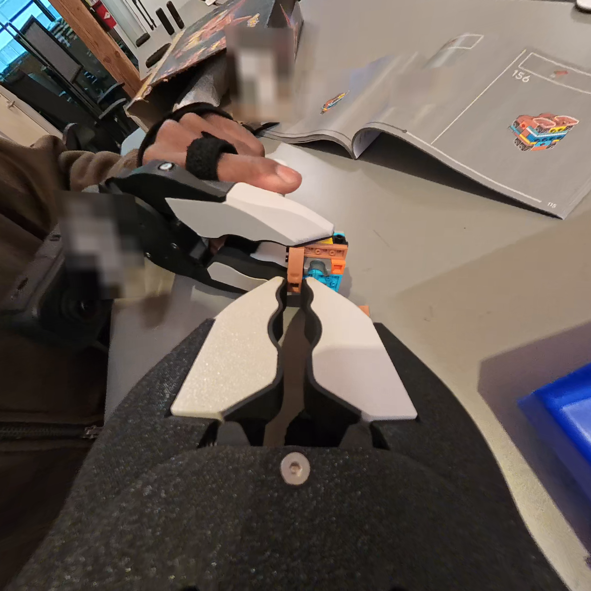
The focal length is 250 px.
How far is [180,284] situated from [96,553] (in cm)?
25.6

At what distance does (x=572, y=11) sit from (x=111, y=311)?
1.819 feet

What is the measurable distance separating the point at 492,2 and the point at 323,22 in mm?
286

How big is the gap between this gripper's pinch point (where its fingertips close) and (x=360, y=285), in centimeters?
6.6

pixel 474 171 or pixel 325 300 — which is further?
pixel 474 171

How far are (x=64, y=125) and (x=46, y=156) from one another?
6.183 feet

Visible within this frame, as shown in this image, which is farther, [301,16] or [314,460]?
[301,16]

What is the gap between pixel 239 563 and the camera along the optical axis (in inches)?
1.53

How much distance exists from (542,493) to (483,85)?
0.268 metres

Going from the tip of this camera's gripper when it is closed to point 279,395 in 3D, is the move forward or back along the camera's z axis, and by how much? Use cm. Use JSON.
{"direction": "back", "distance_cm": 7.0}

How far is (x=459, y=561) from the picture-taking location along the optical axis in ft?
0.130

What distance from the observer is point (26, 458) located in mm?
176

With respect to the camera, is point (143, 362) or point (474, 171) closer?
point (474, 171)

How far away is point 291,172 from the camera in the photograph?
13.5cm

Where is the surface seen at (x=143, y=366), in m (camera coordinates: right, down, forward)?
(-0.145, 0.068, 0.237)

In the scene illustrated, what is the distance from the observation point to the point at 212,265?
17.9 centimetres

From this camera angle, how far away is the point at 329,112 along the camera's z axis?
280 mm

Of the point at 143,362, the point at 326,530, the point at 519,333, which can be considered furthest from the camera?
the point at 143,362

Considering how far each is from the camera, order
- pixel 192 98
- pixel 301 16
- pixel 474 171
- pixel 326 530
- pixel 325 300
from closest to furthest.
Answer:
pixel 326 530
pixel 325 300
pixel 474 171
pixel 192 98
pixel 301 16

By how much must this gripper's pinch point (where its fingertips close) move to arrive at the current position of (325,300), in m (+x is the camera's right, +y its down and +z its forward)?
(0.014, 0.010, -0.036)

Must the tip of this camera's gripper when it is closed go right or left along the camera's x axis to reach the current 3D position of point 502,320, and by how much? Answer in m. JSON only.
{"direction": "right", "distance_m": 0.120}

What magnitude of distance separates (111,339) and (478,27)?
525mm

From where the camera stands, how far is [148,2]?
3764 mm

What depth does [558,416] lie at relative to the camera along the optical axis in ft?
0.269

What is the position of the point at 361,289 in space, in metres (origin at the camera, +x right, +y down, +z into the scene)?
(0.050, -0.005, 0.186)

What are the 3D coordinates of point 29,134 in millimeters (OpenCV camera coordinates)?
(-2723, -1645, 2540)

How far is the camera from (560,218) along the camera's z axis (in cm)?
15.4
